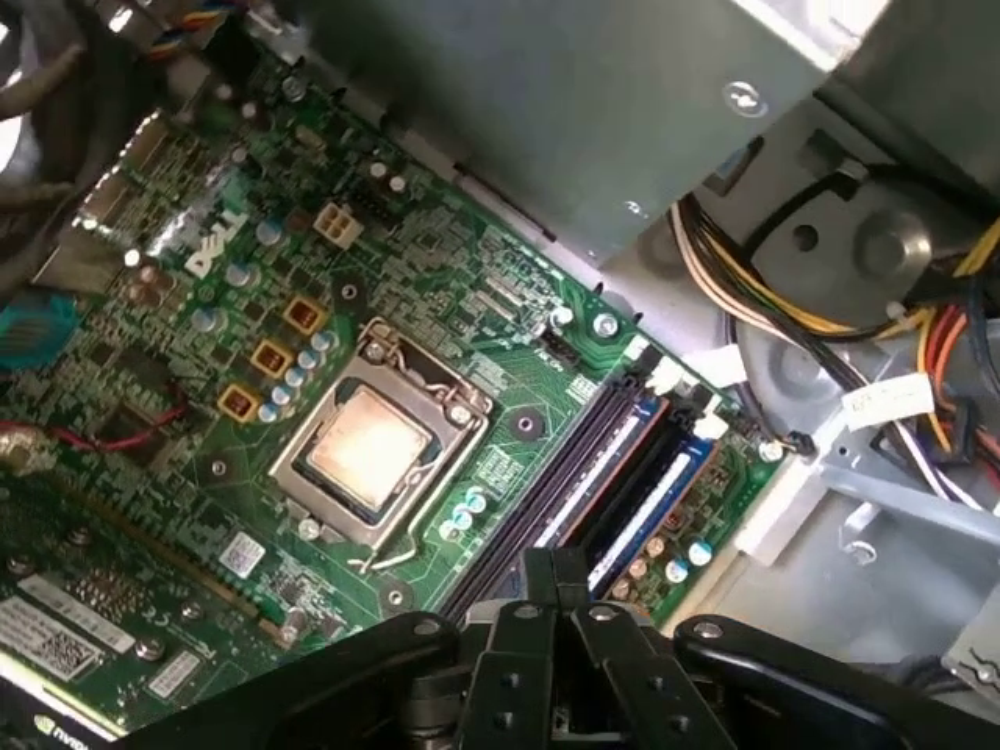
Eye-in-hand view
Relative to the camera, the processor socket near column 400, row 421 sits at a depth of 0.207 m.
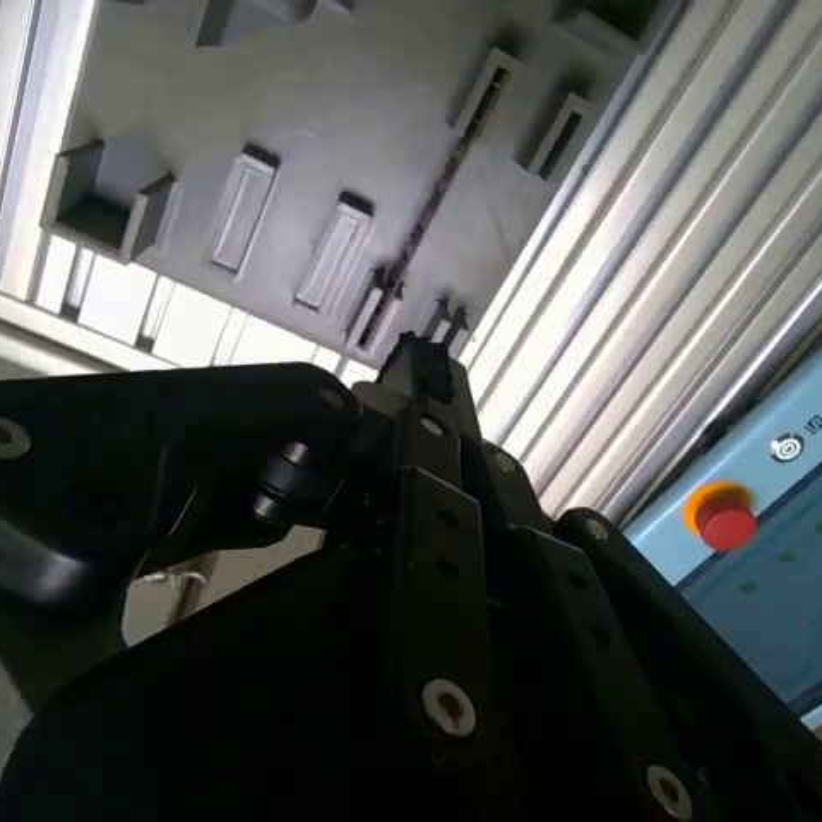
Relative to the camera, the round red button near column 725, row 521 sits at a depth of 0.353 m.
